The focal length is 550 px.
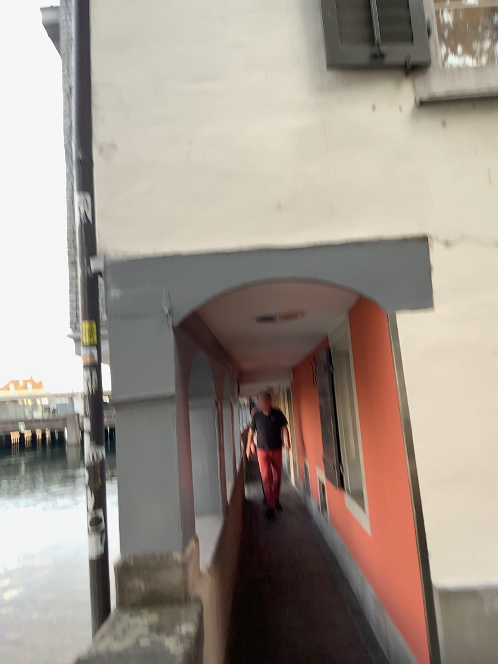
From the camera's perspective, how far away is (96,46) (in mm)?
2957

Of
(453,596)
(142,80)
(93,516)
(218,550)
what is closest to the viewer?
(453,596)

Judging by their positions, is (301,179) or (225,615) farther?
(225,615)

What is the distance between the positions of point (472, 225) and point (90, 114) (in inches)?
80.6

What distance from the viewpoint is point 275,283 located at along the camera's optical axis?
283cm

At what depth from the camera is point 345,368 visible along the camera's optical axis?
15.6 feet

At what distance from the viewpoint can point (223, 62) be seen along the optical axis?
115 inches

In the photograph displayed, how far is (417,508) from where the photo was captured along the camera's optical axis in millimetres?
2596

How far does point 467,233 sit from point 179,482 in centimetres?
189

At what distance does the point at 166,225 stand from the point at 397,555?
216 cm

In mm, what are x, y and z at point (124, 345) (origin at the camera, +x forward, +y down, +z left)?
(2760, 74, 625)

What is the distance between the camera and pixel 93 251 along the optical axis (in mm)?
2836

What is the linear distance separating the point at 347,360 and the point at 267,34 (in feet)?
8.64

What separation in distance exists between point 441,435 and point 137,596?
159 cm

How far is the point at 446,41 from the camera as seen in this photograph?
3.20 metres

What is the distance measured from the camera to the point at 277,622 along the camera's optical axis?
3959 millimetres

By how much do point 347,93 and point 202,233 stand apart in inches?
41.3

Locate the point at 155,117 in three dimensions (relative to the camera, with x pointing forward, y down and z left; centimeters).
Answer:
(290, -112, 49)

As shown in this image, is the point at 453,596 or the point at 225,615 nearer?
the point at 453,596

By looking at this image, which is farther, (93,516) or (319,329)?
(319,329)

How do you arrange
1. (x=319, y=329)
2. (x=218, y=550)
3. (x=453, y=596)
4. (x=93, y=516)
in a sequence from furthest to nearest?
(x=319, y=329), (x=218, y=550), (x=93, y=516), (x=453, y=596)

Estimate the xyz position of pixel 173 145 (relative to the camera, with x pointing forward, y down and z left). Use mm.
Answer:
(2879, -961, 396)

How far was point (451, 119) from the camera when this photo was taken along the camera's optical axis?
2836 millimetres
